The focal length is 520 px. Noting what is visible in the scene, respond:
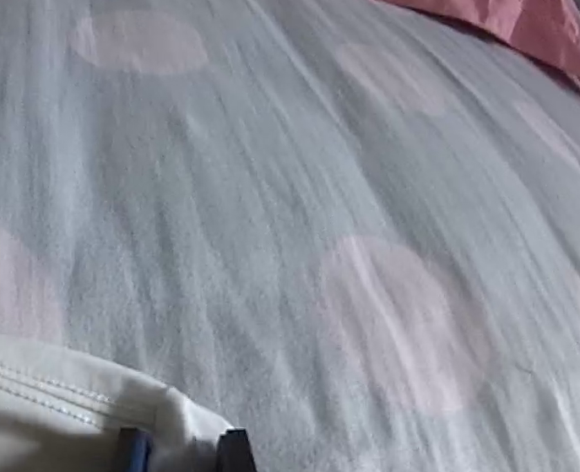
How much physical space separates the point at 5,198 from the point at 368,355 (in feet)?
0.42

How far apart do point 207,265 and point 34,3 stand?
197 mm

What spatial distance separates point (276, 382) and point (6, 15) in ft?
0.76

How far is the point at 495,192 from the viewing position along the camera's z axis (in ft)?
0.85

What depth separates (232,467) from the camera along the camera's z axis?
0.09 m

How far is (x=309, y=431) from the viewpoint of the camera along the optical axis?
0.443 ft

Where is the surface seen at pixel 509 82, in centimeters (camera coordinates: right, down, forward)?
(18.8, -13.1, 39.7)

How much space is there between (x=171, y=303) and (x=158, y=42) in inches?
6.20

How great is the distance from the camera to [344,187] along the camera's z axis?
0.21m

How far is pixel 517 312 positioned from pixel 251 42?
7.62 inches

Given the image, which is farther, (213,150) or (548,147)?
(548,147)

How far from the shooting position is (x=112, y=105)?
0.20 meters

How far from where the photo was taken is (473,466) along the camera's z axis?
0.15m

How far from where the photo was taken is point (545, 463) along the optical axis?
0.16m

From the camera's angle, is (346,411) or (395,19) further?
(395,19)

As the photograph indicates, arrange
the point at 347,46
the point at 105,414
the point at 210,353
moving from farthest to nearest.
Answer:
the point at 347,46 → the point at 210,353 → the point at 105,414

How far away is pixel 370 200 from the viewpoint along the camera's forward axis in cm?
21.3

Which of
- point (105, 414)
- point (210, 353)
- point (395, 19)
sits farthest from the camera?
point (395, 19)

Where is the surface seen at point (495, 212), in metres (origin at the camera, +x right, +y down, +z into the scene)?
(0.104, -0.014, 0.245)

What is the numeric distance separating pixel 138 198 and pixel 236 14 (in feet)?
0.59

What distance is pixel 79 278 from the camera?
0.462 ft

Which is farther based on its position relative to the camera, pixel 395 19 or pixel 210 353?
pixel 395 19

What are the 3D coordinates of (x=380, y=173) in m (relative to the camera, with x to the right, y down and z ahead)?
(0.041, -0.028, 0.229)
